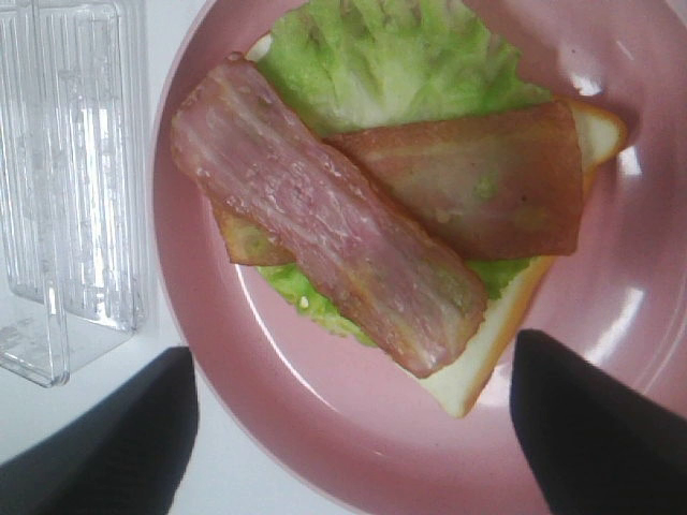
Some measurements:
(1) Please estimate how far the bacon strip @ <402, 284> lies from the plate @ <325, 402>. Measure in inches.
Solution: about 3.4 inches
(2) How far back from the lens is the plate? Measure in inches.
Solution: about 9.0 inches
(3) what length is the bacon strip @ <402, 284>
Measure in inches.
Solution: about 5.3 inches
